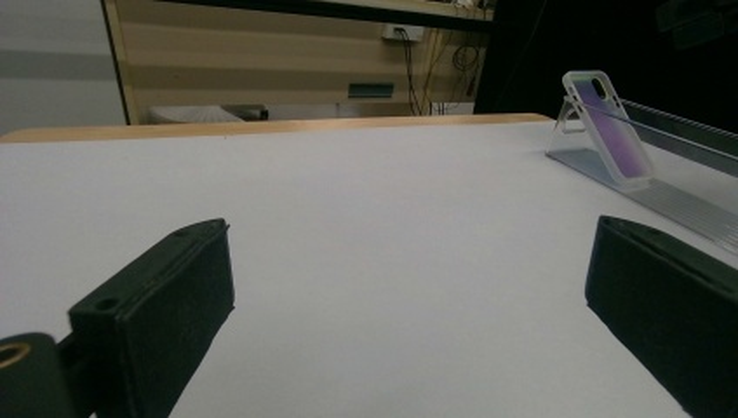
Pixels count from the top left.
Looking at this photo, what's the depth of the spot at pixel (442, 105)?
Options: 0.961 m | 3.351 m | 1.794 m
1.794 m
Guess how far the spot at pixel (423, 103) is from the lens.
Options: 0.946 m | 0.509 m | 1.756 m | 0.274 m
1.756 m
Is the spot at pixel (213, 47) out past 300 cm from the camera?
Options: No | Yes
No
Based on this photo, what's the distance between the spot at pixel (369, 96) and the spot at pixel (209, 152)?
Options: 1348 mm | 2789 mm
1348 mm
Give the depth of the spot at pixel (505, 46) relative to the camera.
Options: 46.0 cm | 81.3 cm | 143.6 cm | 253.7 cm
143.6 cm
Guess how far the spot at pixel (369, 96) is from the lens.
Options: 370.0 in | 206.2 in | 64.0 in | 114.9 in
64.0 in
